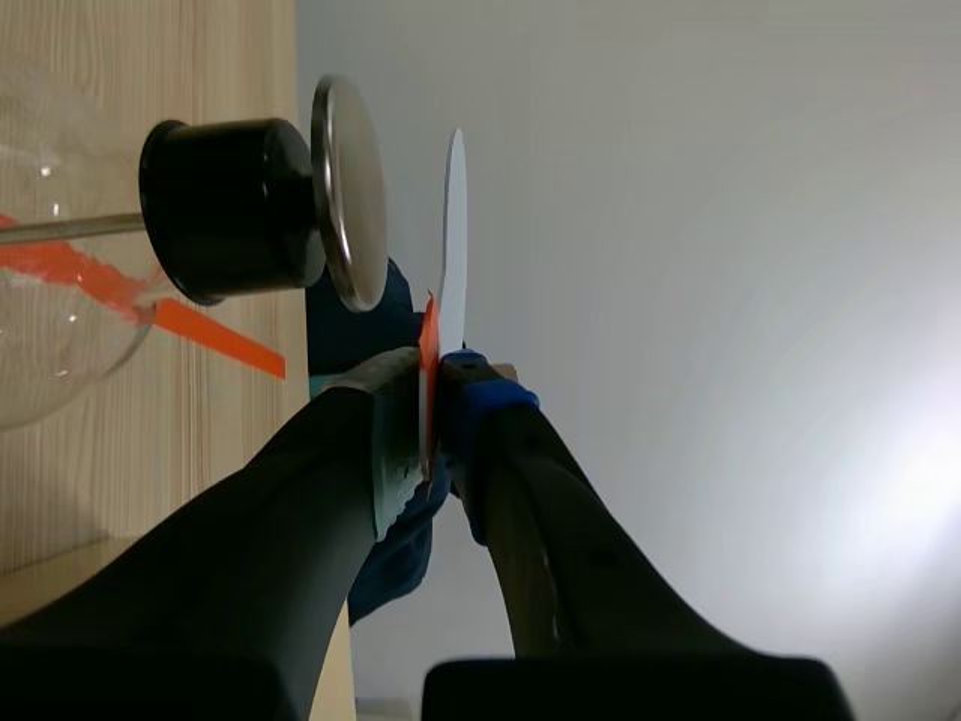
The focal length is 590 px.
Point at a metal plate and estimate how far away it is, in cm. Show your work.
Pixel: (349, 194)
Edge pixels: (339, 77), (359, 311)
Span in pixels = √((359 − 339)² + (311 − 77)²) = 235 px
Physical span ≈ 4.8 cm
Depth = focal length × physical span ÷ span in pixels = 590 × 4.8 ÷ 235 = 12.1 cm
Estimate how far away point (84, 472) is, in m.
0.25
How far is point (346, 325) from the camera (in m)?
0.61
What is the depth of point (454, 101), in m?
0.93
